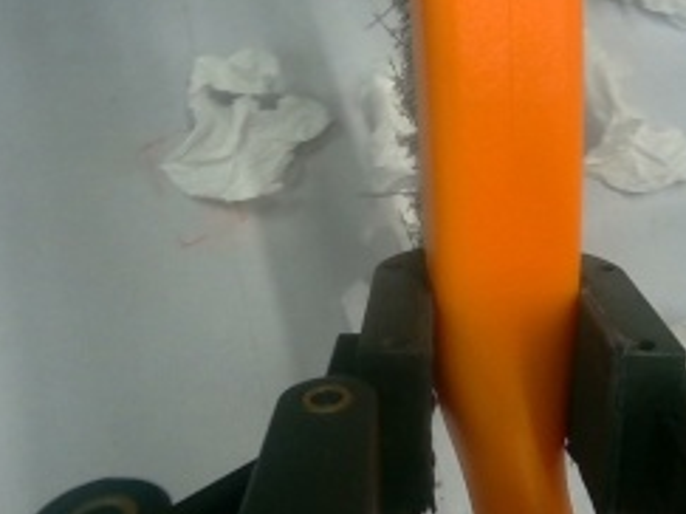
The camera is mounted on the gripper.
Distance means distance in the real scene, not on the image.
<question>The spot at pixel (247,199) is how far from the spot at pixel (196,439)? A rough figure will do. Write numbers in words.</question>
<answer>eighty-one millimetres</answer>
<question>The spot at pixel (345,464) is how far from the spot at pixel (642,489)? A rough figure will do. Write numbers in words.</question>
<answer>forty millimetres</answer>
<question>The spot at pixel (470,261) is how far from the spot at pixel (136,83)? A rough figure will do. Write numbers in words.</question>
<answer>one hundred ninety-five millimetres</answer>
